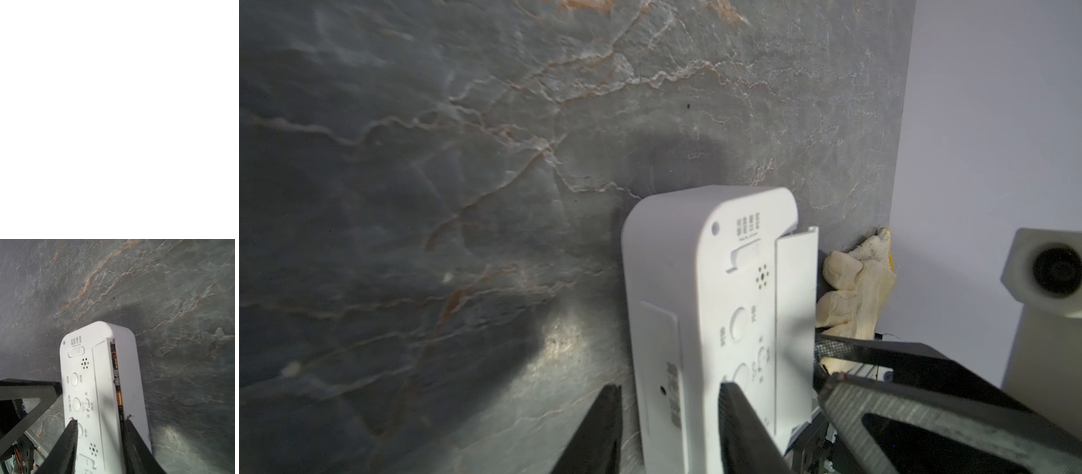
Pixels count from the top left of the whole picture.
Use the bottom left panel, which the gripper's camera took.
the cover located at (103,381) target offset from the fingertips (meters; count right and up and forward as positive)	(+0.003, +0.027, +0.016)
